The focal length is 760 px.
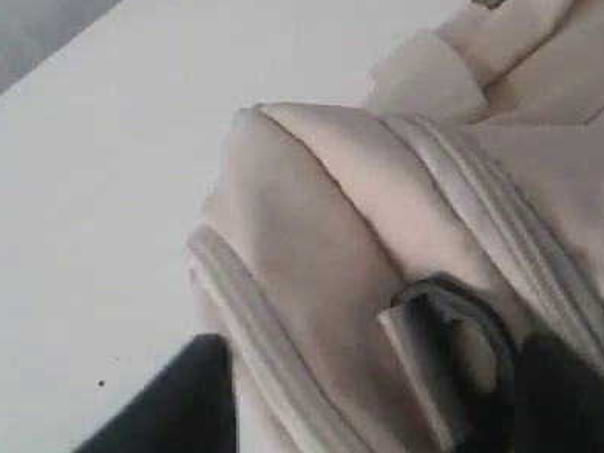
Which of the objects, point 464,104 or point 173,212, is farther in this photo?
point 173,212

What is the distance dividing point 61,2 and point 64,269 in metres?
0.28

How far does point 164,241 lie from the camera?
49.7cm

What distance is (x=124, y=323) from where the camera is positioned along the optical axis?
1.580ft

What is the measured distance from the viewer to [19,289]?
20.93 inches

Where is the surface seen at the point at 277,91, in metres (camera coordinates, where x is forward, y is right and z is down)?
(0.516, -0.017, -0.092)

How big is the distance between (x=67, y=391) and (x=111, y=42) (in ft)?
0.94

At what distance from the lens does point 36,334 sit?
0.51m

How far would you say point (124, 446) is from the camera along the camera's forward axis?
87 millimetres

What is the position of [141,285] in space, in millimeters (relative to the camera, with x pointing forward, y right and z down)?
(489, -100, 36)

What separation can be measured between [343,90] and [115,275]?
0.19m

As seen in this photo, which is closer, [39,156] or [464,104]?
[464,104]

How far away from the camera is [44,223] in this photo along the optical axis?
21.71 inches

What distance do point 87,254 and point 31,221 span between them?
0.212 ft

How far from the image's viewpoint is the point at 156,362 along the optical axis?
1.498 feet

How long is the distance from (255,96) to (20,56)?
0.925 feet

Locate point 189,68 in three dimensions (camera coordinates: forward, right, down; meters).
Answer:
(0.565, -0.083, -0.117)

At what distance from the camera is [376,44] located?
1.632 ft

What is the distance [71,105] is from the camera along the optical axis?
601 millimetres

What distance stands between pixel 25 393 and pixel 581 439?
456 millimetres
